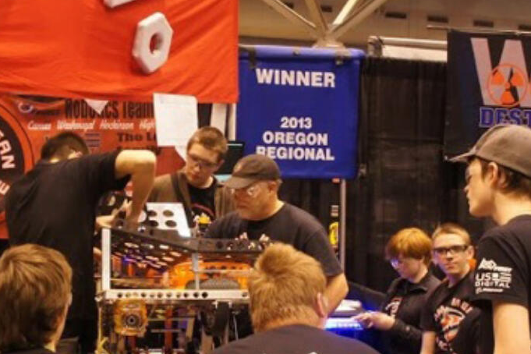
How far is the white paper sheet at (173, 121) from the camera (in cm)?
412.5
